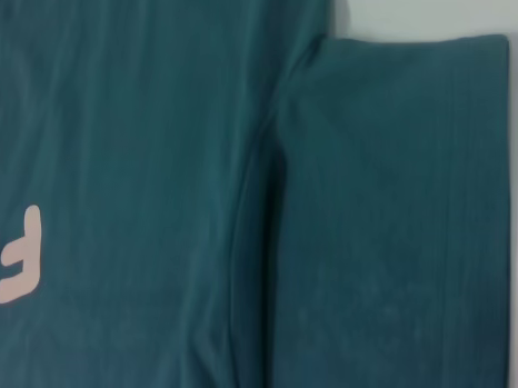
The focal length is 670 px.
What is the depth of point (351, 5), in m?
0.295
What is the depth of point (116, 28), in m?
0.377
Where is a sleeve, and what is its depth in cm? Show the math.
Position in the image: (388, 262)
Edge pixels: (275, 211), (509, 211)
Span in the image = 509 - 275 = 234 px
Physical span ≈ 9.3 cm
Depth = focal length · physical span / span in the image = 670 · 9.3 / 234 = 26.6 cm
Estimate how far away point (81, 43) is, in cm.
38.9
